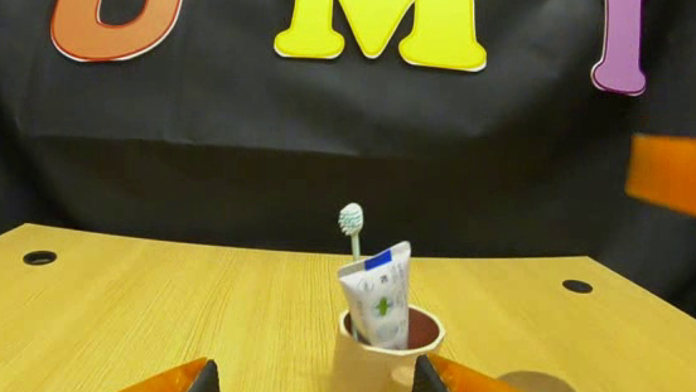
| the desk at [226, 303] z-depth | 428 millimetres |
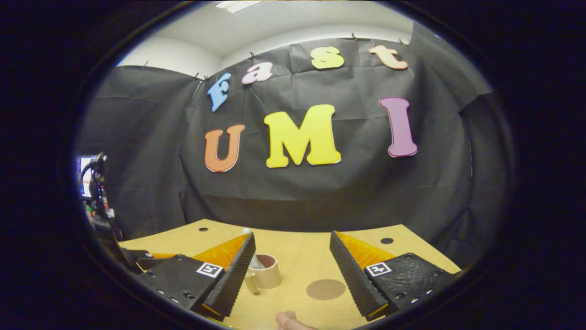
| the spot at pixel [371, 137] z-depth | 550 millimetres |
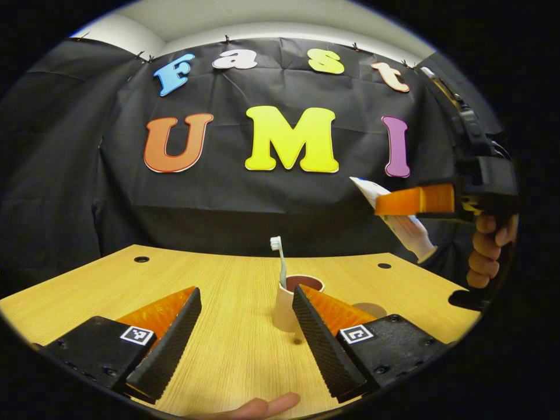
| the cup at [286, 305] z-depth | 240 millimetres |
